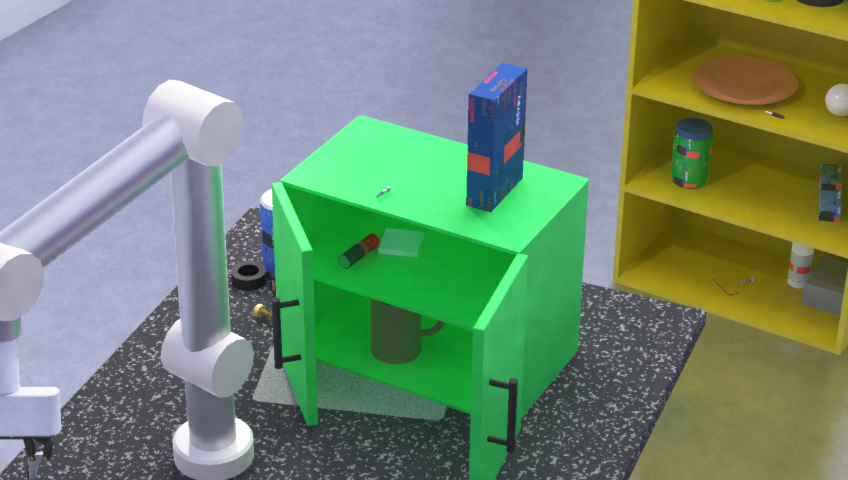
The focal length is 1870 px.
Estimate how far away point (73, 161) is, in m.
4.97
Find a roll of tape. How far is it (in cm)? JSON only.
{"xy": [245, 280], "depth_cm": 275.8}
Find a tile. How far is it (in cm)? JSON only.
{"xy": [401, 242], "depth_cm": 260.2}
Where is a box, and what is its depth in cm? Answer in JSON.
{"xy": [496, 136], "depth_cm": 237.1}
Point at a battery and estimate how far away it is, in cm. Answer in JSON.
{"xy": [359, 250], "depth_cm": 256.5}
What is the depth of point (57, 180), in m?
4.88
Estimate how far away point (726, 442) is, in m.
3.98
